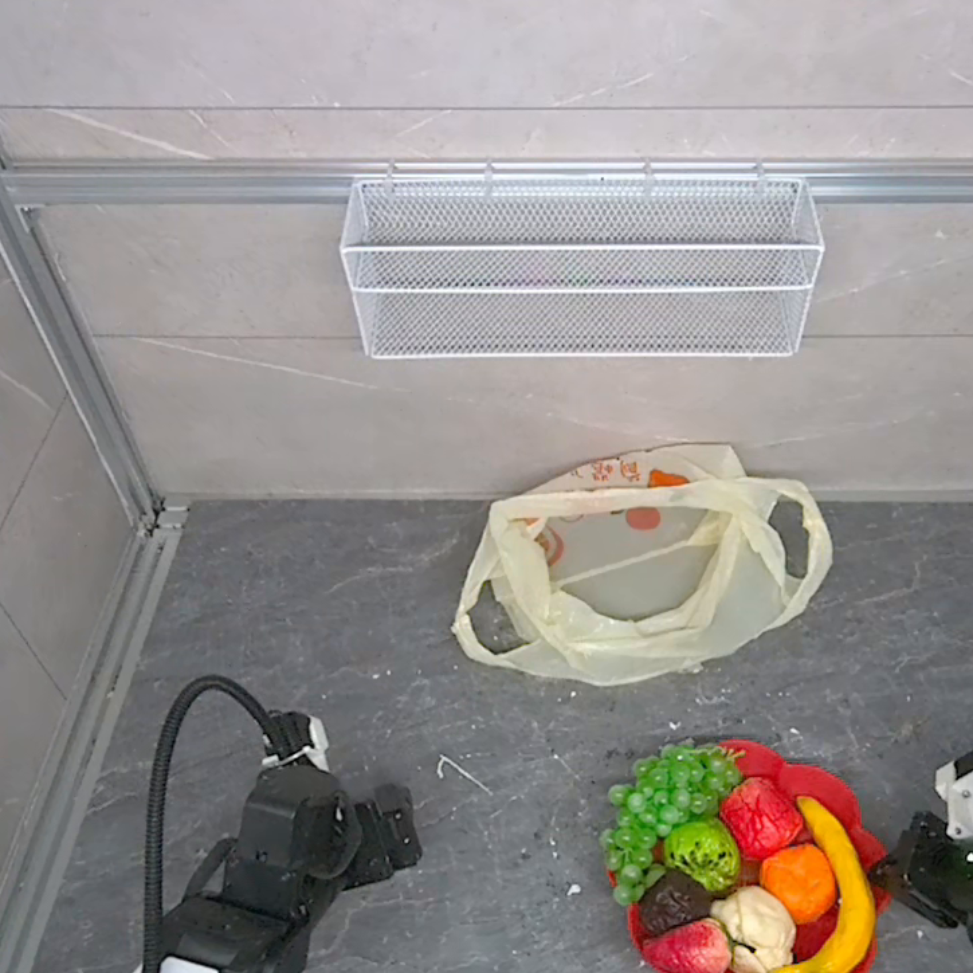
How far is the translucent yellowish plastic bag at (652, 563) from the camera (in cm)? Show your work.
Edges: (477, 563), (826, 563)
Actual size ≈ 37.7 cm
Size in pixels = 826 - 477 = 349 px
Focal length ≈ 980 px
Distance from the camera = focal length · actual size / size in pixels = 980 · 37.7 / 349 = 105.9 cm
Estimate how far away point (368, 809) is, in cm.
76.0
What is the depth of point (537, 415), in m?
1.17
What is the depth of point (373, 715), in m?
1.03
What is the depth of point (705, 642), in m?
1.07
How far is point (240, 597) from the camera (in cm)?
113.7
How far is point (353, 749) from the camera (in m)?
1.01
